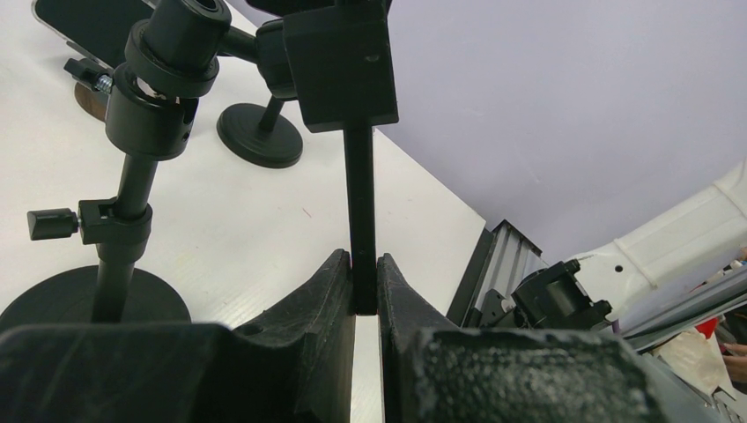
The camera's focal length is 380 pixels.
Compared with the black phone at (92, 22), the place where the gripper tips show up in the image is lower.
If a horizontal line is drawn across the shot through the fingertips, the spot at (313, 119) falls above it.
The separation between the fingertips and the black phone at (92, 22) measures 39.5 centimeters.
